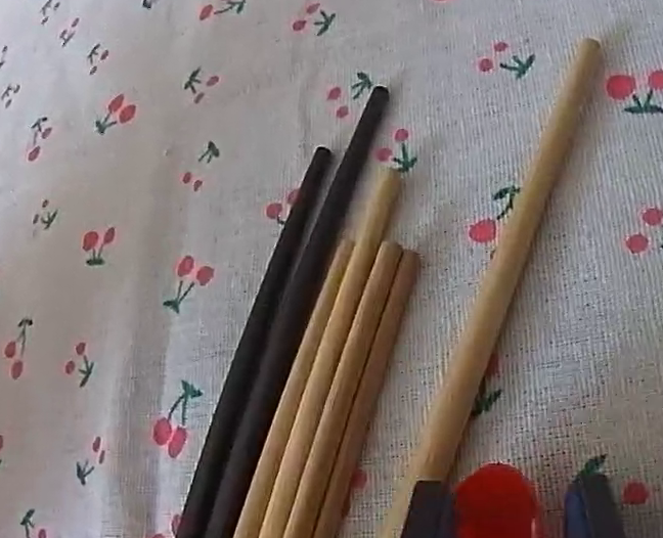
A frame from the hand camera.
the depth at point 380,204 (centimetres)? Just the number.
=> 15.9
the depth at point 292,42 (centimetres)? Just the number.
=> 19.9
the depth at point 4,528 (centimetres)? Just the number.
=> 19.2
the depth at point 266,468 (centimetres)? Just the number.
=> 14.9
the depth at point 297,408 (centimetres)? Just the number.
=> 15.2
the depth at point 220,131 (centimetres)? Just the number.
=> 20.0
